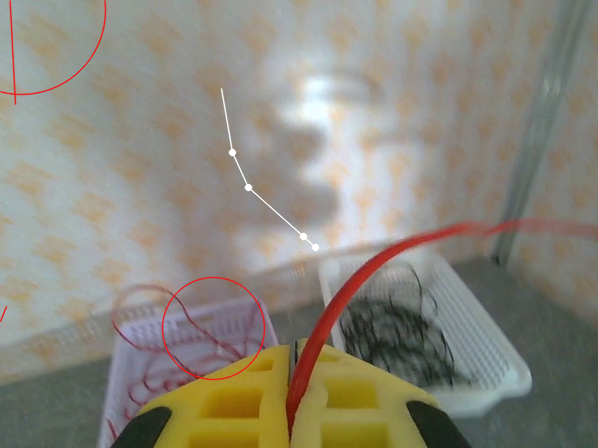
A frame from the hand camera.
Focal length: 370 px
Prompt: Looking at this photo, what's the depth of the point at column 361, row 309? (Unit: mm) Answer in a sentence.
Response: In this image, the depth of the point at column 361, row 309 is roughly 762 mm.

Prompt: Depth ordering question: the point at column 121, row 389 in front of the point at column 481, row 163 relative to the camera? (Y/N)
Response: Y

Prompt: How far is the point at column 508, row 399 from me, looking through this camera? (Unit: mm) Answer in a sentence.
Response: The point at column 508, row 399 has a depth from the camera of 590 mm.

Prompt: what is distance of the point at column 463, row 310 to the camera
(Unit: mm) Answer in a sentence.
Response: Seen from the camera, the point at column 463, row 310 lies at a depth of 658 mm.

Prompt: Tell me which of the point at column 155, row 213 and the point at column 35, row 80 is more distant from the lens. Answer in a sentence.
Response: When the point at column 155, row 213 and the point at column 35, row 80 are compared by camera distance, the farther is the point at column 155, row 213.

